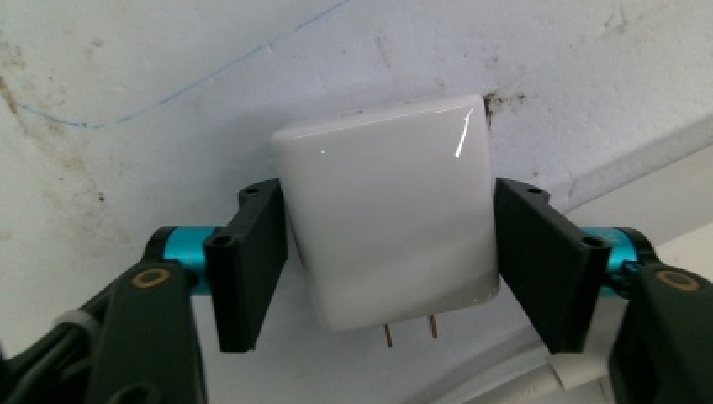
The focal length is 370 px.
Could you work out the distance between pixel (340, 42) and the white plug near (387, 216)?
(A) 2.3 cm
(B) 20.5 cm
(C) 9.8 cm
(D) 4.7 cm
Answer: D
Estimate depth: the white plug near (387, 216).
(A) 8.4 cm
(B) 1.5 cm
(C) 2.7 cm
(D) 4.7 cm
Answer: A
More than 18 cm between the camera and pixel (473, 330)?
(A) Yes
(B) No
Answer: B
From this vantage point, how far off is pixel (89, 111)?
(A) 9.5 cm
(B) 16.5 cm
Answer: A
What depth does the camera see pixel (147, 150) at?
(A) 44.3 cm
(B) 9.9 cm
(C) 93.6 cm
(D) 20.9 cm
Answer: B
how far away is pixel (473, 330) from pixel (564, 169)
(A) 5.8 cm
(B) 10.4 cm
Answer: A
What depth does the camera see pixel (564, 169) at?
(A) 1.2 cm
(B) 2.5 cm
(C) 10.7 cm
(D) 5.1 cm
Answer: C
